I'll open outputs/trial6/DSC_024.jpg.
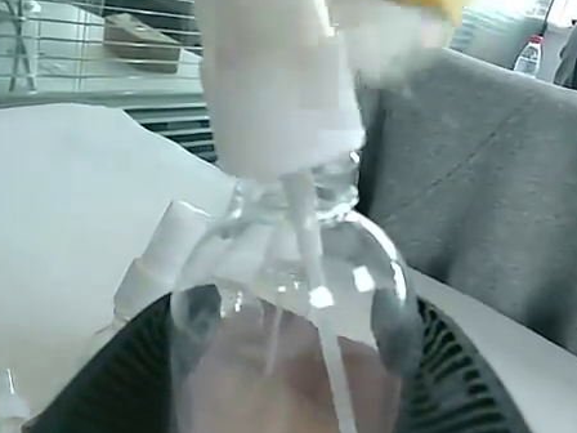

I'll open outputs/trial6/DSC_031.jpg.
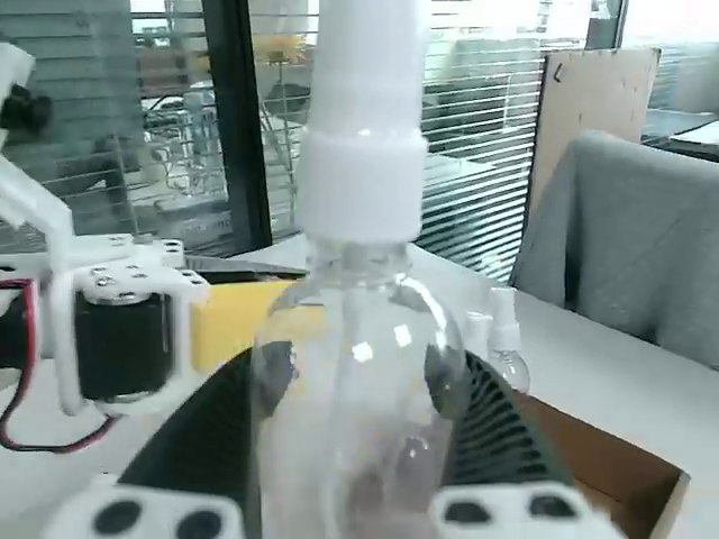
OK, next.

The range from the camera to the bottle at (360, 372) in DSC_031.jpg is 10cm.
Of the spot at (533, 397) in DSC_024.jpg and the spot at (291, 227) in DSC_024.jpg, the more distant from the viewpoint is the spot at (533, 397) in DSC_024.jpg.
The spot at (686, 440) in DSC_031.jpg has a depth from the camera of 47cm.
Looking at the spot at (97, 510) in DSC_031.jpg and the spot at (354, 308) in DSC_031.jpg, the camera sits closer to the spot at (97, 510) in DSC_031.jpg.
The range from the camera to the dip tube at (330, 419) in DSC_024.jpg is 10cm.
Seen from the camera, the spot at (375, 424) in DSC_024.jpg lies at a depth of 10cm.
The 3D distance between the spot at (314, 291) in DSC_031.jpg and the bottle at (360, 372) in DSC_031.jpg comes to 2cm.
